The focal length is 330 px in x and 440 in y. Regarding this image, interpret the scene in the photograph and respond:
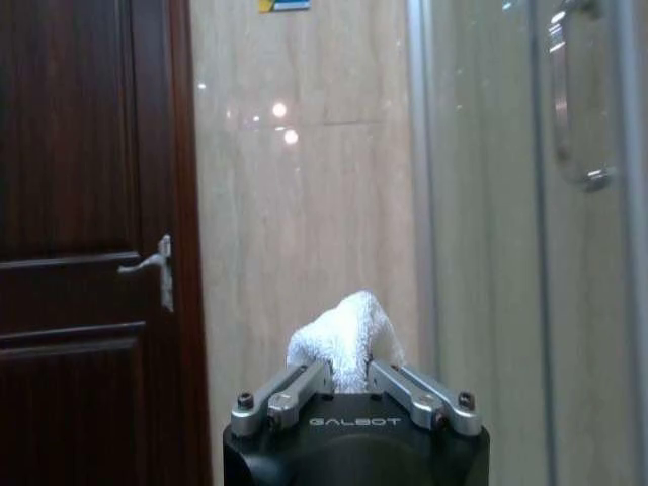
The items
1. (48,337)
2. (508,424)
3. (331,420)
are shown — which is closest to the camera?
(331,420)

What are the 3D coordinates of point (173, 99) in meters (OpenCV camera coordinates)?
(-0.354, -0.254, 0.751)

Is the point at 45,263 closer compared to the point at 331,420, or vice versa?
the point at 331,420

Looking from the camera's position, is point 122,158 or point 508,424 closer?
point 508,424

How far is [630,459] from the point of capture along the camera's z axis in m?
0.328

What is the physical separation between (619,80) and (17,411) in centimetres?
127.5

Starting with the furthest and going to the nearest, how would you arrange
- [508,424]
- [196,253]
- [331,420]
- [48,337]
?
[48,337] > [196,253] > [508,424] > [331,420]

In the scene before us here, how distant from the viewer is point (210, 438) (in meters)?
0.753

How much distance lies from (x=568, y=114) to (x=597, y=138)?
0.109 feet

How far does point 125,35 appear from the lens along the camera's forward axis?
33.48 inches

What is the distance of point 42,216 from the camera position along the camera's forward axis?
843 millimetres

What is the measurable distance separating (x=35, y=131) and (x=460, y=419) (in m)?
1.109

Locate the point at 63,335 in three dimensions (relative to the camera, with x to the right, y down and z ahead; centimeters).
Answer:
(-68.4, 17.0, 84.4)

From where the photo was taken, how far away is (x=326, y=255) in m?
0.771

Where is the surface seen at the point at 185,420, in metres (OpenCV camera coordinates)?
(-0.325, 0.295, 0.748)

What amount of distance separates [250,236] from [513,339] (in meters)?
0.548

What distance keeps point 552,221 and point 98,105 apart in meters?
1.006

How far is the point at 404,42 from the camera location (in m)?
0.781

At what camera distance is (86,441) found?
848 millimetres

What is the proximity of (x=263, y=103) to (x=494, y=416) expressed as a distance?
2.177 feet

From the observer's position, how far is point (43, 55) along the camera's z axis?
84.4cm

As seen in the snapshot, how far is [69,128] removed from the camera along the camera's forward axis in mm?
846

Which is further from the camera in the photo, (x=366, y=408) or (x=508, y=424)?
(x=508, y=424)
